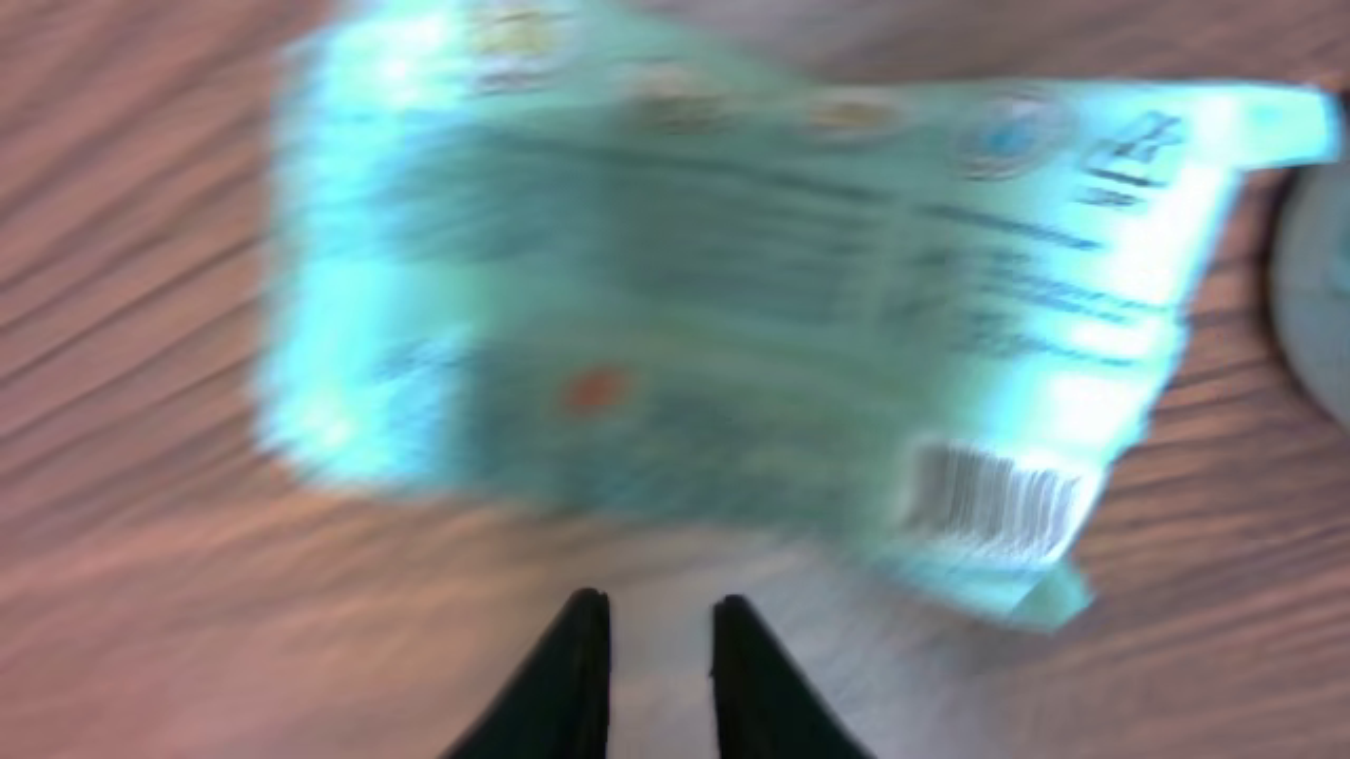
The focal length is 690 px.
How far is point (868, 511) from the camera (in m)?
0.121
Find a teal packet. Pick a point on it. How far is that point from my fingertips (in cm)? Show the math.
Where the fingertips would meet: at (667, 627), depth ≈ 9.5 cm
Teal packet: at (690, 285), depth ≈ 11.2 cm
Forward = object depth - fingertip depth = 11.2 - 9.5 = 1.7 cm
Right of the fingertips ≈ 0.4 cm
Down from the fingertips ≈ -5.0 cm
Straight-line distance = √(forward² + right² + down²) = √(1.7² + 0.4² + (-5.0)²) = 5.3 cm
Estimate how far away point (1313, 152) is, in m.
0.095
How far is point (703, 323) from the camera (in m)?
0.114
